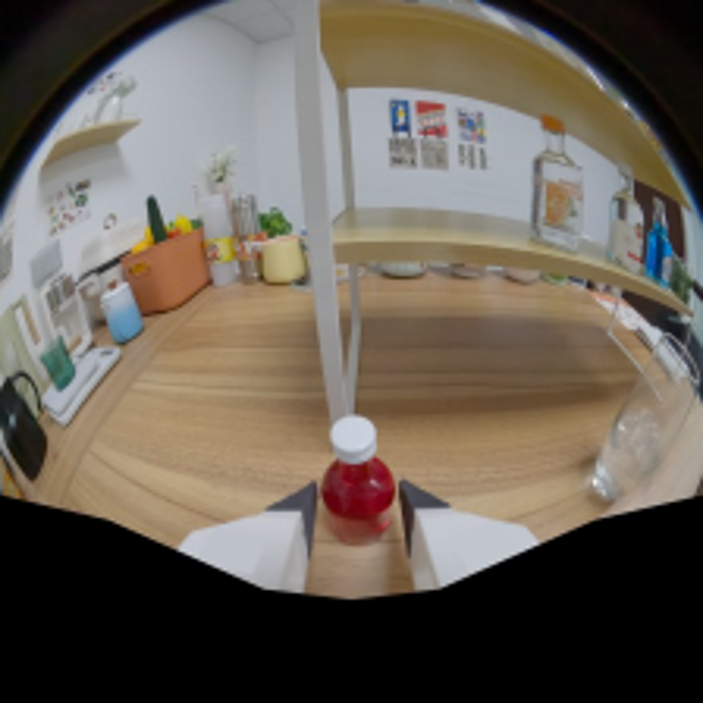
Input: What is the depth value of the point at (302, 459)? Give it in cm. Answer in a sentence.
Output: Seen from the camera, the point at (302, 459) lies at a depth of 20.4 centimeters.
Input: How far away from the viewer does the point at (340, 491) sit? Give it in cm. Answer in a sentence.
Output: The distance from the camera to the point at (340, 491) is 11.4 centimeters.
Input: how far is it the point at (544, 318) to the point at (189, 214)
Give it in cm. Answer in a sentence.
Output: Taking depth into account, the point at (544, 318) and the point at (189, 214) are 133.6 centimeters apart.
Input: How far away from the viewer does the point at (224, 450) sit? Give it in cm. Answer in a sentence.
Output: From where the picture was taken, the point at (224, 450) is about 21.0 centimeters away.
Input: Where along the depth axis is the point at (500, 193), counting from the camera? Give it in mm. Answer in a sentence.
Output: In this image, the depth of the point at (500, 193) is roughly 1514 millimeters.
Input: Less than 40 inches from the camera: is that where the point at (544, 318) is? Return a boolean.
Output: true
